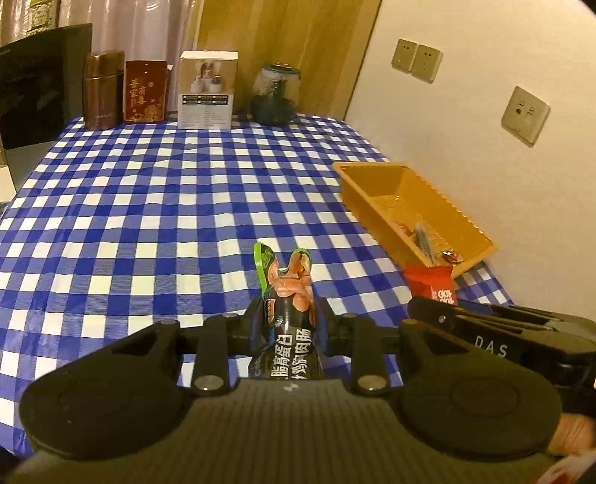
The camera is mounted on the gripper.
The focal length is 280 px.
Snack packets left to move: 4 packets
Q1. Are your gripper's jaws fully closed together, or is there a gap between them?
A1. They are not fully closed; there is a gap between them.

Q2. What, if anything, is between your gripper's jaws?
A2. A black snack packet with a green edge at the top is between my jaws.

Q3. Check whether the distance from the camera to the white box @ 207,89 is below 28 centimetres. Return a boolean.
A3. false

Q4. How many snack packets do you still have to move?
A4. I still have 4 packets to move.

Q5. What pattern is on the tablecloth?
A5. Blue and white checks

